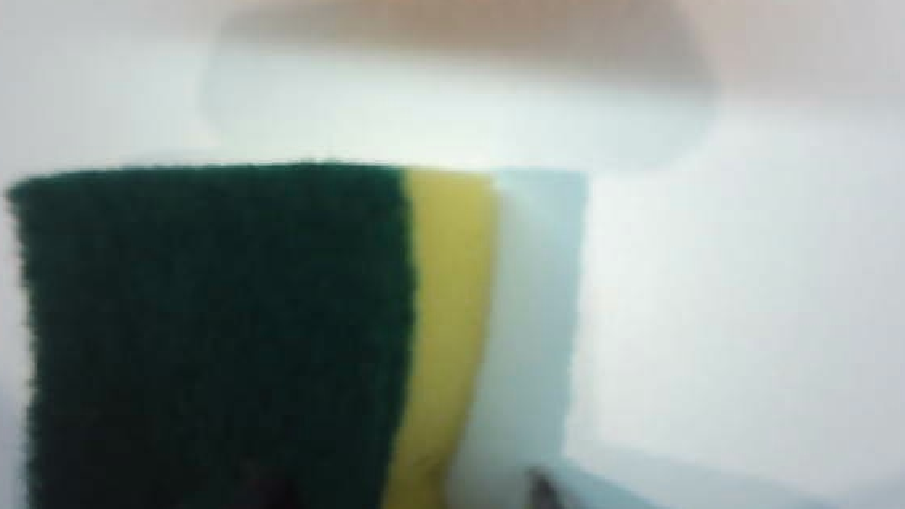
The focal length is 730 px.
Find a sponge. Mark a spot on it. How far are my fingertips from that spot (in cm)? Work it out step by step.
Where the fingertips would meet: at (405, 477), depth ≈ 9.6 cm
Sponge: at (226, 359), depth ≈ 9.6 cm
Forward = object depth − fingertip depth = 9.6 − 9.6 = 0.0 cm
Right of the fingertips ≈ -2.4 cm
Down from the fingertips ≈ -1.5 cm
Straight-line distance = √(forward² + right² + down²) = √(0.0² + (-2.4)² + (-1.5)²) = 2.8 cm
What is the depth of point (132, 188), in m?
0.103
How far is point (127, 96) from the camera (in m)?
0.151
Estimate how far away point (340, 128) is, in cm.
12.4
